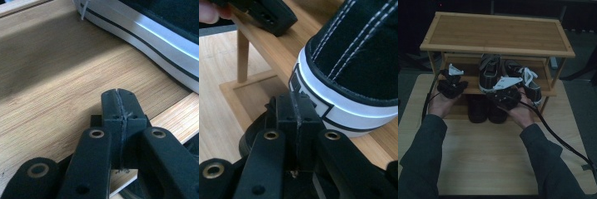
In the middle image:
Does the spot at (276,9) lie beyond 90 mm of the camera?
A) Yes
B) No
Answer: A
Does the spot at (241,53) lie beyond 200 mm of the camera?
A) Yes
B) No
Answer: A
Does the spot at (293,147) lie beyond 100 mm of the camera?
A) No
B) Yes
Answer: A
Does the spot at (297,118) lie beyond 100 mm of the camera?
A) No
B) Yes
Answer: A
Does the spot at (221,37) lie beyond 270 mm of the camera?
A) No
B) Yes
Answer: B
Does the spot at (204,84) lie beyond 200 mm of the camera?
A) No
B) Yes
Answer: B
